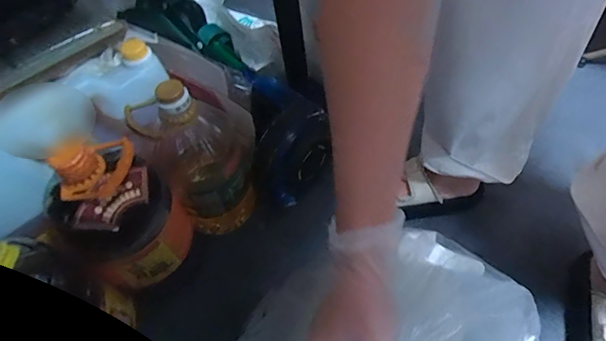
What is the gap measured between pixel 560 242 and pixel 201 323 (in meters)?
0.716

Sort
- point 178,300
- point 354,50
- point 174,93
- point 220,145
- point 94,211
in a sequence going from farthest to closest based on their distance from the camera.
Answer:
point 178,300 → point 220,145 → point 174,93 → point 94,211 → point 354,50

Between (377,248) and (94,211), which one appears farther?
(94,211)

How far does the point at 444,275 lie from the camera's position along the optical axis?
417 mm

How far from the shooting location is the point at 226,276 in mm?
863

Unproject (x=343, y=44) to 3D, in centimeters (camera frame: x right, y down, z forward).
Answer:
(2.6, -7.9, 25.7)

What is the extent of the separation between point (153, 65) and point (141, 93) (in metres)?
0.059

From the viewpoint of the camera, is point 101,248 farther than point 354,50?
Yes

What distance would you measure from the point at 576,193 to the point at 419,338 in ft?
1.466

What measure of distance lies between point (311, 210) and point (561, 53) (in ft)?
1.866

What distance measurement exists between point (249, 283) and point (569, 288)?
1.976 ft

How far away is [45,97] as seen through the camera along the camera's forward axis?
67.7 cm

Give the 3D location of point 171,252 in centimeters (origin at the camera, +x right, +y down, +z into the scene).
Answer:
(-21.8, 13.6, 67.8)

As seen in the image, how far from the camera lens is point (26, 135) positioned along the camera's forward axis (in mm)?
665

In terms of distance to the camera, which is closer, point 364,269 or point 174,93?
point 364,269

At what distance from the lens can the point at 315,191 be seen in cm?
95.3

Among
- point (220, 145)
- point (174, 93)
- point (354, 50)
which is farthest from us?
point (220, 145)

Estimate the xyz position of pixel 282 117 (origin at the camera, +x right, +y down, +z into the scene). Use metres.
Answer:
(-0.036, -0.093, 0.720)

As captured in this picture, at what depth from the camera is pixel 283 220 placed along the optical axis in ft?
3.002

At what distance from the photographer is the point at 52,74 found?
0.697 meters

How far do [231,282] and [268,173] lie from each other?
0.299 metres

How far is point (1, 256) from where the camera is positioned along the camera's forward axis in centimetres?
42.7

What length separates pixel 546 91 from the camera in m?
0.605
